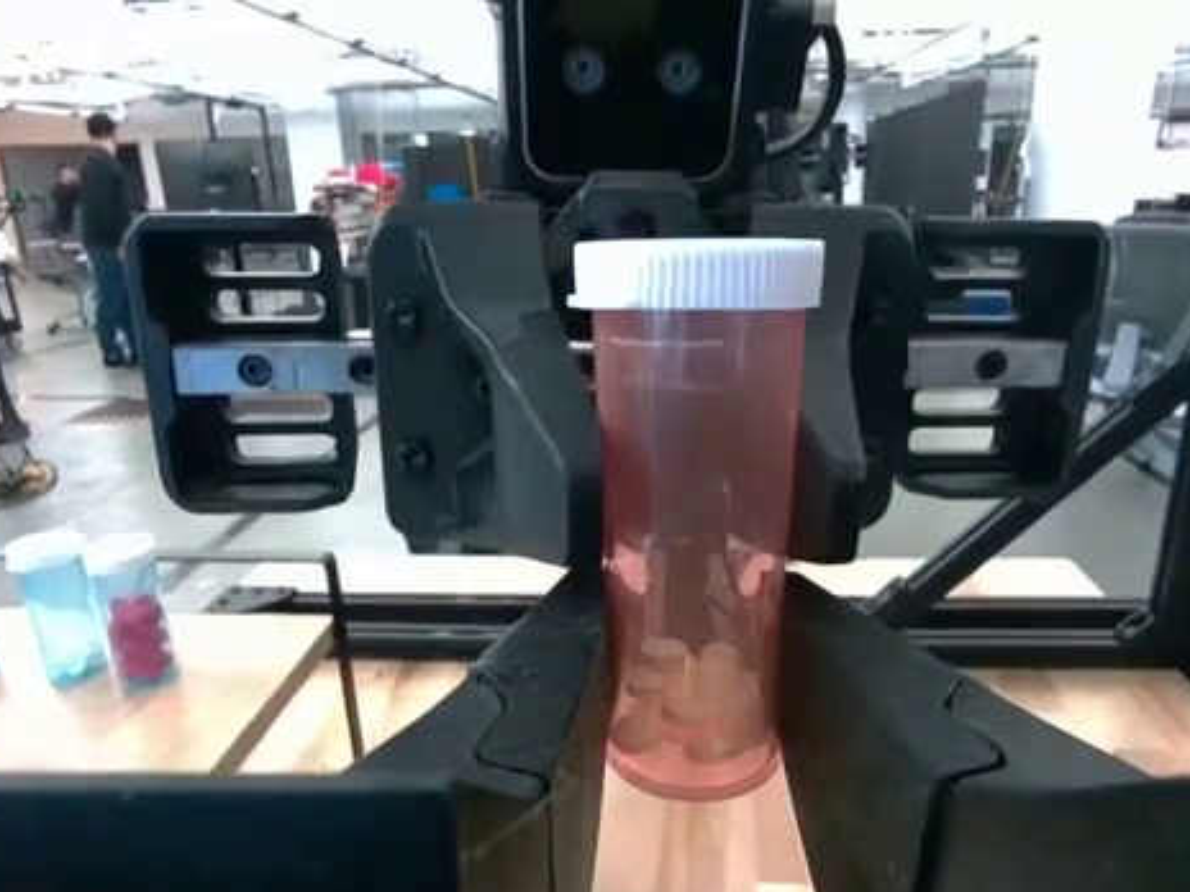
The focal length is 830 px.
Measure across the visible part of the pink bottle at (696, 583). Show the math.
Actual size ≈ 6.9 cm
Endpoints: (696, 239), (696, 798)
Size in pixels = 798 - 239 = 559 px
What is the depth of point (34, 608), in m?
0.340
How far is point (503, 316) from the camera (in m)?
0.131
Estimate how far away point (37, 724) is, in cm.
31.9
